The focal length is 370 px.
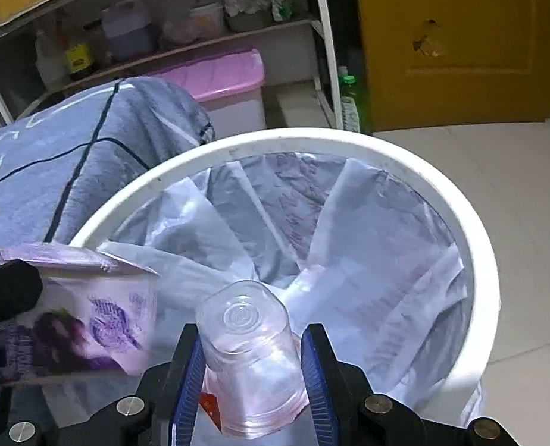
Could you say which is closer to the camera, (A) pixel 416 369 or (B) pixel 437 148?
(A) pixel 416 369

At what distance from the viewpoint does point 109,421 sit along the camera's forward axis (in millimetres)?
66

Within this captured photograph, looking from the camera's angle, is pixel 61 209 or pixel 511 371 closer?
pixel 61 209

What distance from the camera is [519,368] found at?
55.7cm

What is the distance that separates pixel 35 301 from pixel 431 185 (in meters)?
0.199

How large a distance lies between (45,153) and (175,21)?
0.938 meters

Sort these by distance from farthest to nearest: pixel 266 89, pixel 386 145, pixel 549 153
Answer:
1. pixel 266 89
2. pixel 549 153
3. pixel 386 145

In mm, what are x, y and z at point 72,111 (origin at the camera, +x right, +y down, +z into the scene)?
(-266, -154, 420)

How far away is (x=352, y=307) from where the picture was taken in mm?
276

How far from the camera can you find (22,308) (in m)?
0.103

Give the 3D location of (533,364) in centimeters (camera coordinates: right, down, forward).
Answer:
(52.1, 26.8, 55.4)

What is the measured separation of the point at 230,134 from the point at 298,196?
0.732m

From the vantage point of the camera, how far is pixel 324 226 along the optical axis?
0.283 metres

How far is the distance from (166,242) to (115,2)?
1.220 metres

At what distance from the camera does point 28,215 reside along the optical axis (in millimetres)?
250

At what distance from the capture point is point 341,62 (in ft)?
3.544

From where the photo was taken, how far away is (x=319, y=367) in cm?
9.3

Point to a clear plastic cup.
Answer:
(247, 357)
